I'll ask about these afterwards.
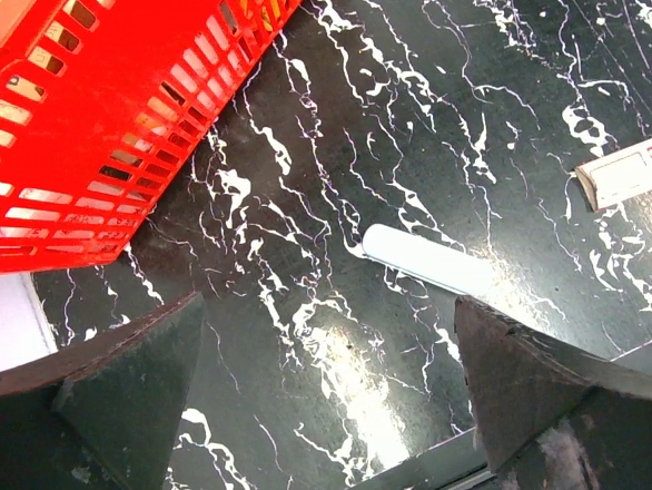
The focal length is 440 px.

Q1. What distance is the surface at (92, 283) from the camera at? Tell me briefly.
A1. Roughly 43.5 cm from the viewpoint.

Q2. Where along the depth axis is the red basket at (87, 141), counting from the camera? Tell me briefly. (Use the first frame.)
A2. Looks like 29.2 cm.

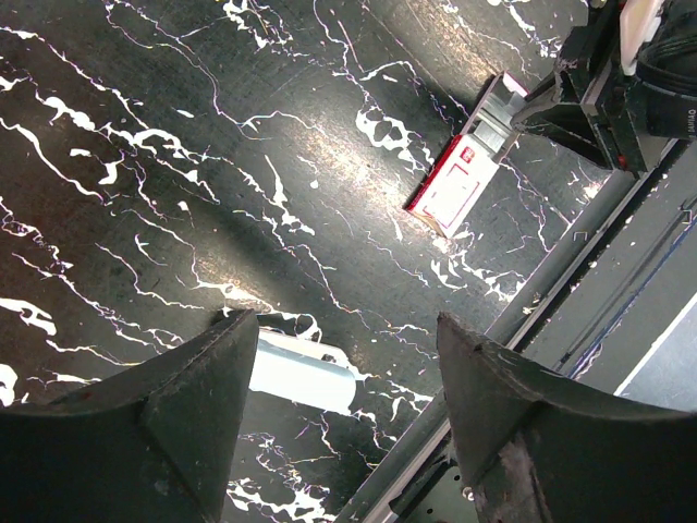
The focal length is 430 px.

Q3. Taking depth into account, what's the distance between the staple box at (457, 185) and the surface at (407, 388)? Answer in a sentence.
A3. They're about 17.4 cm apart.

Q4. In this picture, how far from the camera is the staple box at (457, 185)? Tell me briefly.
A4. Estimated at 31.7 cm.

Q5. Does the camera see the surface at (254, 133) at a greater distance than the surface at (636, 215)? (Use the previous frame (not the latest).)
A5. Yes.

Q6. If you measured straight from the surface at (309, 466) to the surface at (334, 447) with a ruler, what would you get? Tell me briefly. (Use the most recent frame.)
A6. Close to 2.7 cm.

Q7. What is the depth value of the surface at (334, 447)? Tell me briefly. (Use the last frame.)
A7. Maybe 36.0 cm.

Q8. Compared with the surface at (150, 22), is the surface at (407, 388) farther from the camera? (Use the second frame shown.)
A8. Yes.

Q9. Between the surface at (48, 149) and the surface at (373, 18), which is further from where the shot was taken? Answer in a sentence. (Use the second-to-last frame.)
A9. The more distant is the surface at (373, 18).

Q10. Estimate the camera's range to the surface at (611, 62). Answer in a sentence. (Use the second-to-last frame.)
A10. It's roughly 37.2 cm from the lens.

